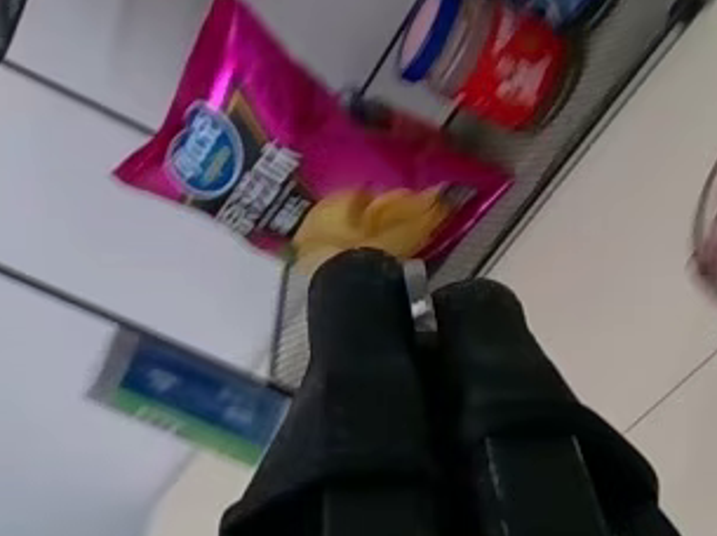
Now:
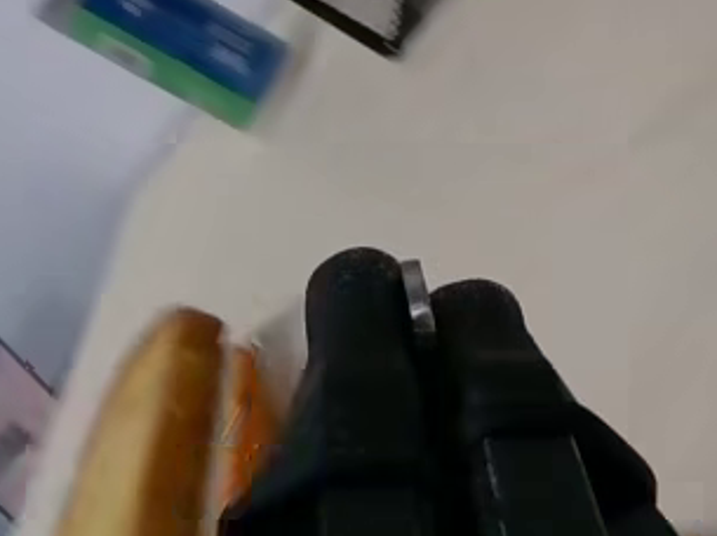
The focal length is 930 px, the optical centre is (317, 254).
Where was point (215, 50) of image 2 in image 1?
[228, 409]
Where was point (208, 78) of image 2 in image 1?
[224, 430]
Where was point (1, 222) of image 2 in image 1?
[41, 534]
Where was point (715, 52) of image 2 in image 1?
hidden
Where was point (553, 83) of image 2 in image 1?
hidden
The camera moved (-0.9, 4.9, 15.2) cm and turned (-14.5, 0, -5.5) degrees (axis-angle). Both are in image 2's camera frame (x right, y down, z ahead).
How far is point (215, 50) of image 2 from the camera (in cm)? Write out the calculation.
Match in image 1: (228, 409)
Lens distortion: small
With the camera's turn undone = (228, 409) rotated by (14.5, 0, 5.5) degrees = (226, 163)
Shift in y = 163 - 50 = 113 px
Pixels from centre = 163 - 254 = -91 px
Depth = (focal length * move down - pixels from centre * move ahead) / shift = (930 * 4.9 - (-91) * 15.2) / 113 = (4557 - (-1383.2)) / 113 = 5940.2 / 113 = 52.6 cm
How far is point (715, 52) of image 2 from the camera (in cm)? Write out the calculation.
Match in image 1: hidden, so can't triangulate
Estimated depth ≈ 21.4 cm
